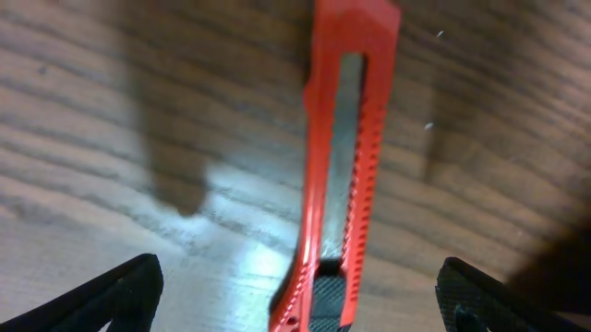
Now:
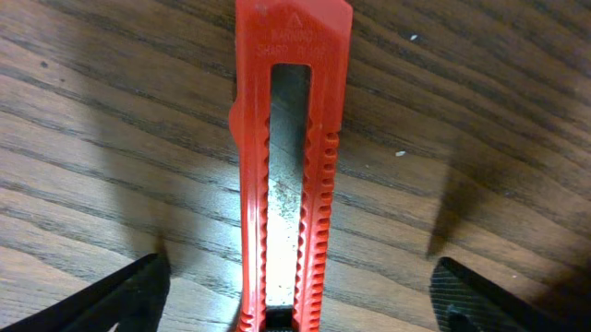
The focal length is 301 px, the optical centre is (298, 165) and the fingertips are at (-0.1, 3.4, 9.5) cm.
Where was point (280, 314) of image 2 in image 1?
[329, 264]
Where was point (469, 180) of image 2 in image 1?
[482, 148]
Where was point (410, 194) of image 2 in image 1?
[435, 160]
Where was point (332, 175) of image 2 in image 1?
[379, 140]
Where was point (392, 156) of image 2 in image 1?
[422, 128]
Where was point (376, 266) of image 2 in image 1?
[406, 225]
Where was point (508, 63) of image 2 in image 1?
[512, 54]
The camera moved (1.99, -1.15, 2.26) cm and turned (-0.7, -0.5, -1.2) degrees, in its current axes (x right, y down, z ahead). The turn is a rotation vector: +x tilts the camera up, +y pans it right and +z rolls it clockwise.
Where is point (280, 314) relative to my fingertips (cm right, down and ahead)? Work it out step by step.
In image 1: (329, 264)
Lens distortion: small
Without the rotation = (329, 264) rotated by (0.7, 0.5, 1.2) degrees = (329, 261)
Shift in y = 261 - 314 = -53 px
Pixels from centre = 261 - 165 = 96 px
Depth = (focal length · move down - pixels from centre · move ahead) / shift = (301 · (-1.15) - 96 · 2.26) / (-53) = (-346.15 - 216.96) / (-53) = -563.11 / (-53) = 10.6 cm
Right of the camera = (x - centre x) · depth / focal length = (280 - 298) · 10.6 / 301 = -0.6 cm
Down from the camera = (y - centre y) · depth / focal length = (314 - 165) · 10.6 / 301 = 5.2 cm
From the fingertips = (right, down, depth) - fingertips = (-0.6, 5.2, 10.6) - (-0.1, 3.4, 9.5) = (-0.5, 1.8, 1.1) cm
Would the fingertips close on that exact spot? no
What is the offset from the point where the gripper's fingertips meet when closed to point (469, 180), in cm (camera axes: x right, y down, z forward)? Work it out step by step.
In image 1: (482, 148)
Lens distortion: small
Without the rotation = (482, 148) rotated by (0.7, 0.5, 1.2) degrees = (486, 148)
Shift in y = 148 - 180 = -32 px
Pixels from centre = 148 - 165 = -17 px
Depth = (focal length · move down - pixels from centre · move ahead) / shift = (301 · (-1.15) - (-17) · 2.26) / (-32) = (-346.15 - (-38.42)) / (-32) = -307.73 / (-32) = 9.6 cm
Right of the camera = (x - centre x) · depth / focal length = (469 - 298) · 9.6 / 301 = 5.5 cm
Down from the camera = (y - centre y) · depth / focal length = (180 - 165) · 9.6 / 301 = 0.5 cm
From the fingertips = (right, down, depth) - fingertips = (5.5, 0.5, 9.6) - (-0.1, 3.4, 9.5) = (5.6, -2.9, 0.1) cm
Would the fingertips close on that exact spot? no
